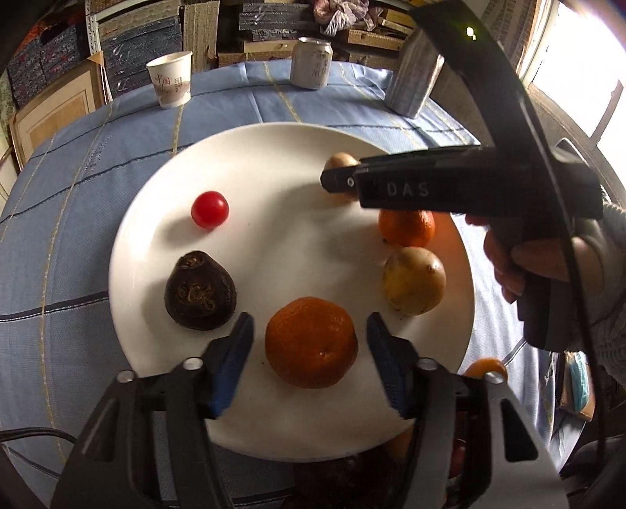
**If I'm looking through this camera, how far away is the white plate at (274, 165) in cm?**
20.7 cm

**the depth at the red cherry tomato at (209, 210) in cm?**
15.1 cm

**The big orange at (311, 341) vs the yellow-brown fruit at (414, 280): is the first one nearer the camera?**
Yes

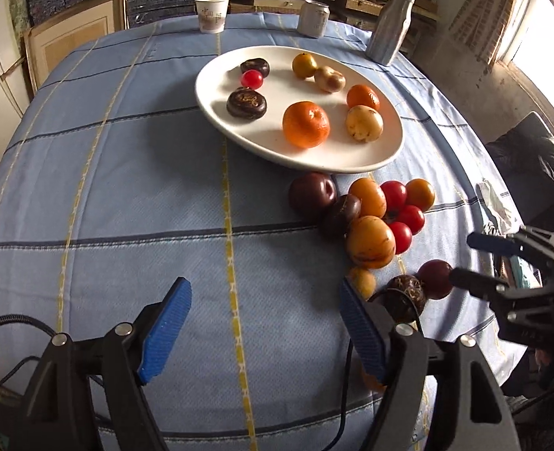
**If I'm looking through this camera, how far away is the blue checked tablecloth at (110, 197) in cm?**
18.9 cm

**the depth at the surface at (108, 288) in cm?**
15.6 cm

**The surface at (336, 23) vs the surface at (200, 402): is the first one nearer the camera?**
No

